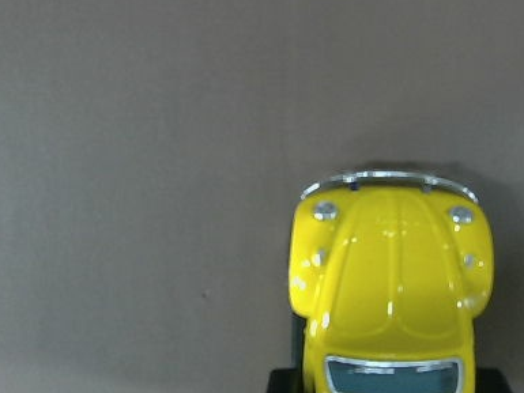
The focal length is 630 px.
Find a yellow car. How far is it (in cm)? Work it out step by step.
Pixel: (391, 252)
Edge pixels: (304, 337), (472, 337)
Apparent size = 472 - 304 = 168 px
Actual size ~ 3.7 cm
Distance = focal length * actual size / apparent size = 630 * 3.7 / 168 = 13.9 cm
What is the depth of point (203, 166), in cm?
15.9
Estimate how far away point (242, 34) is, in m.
0.154
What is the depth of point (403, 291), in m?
0.139
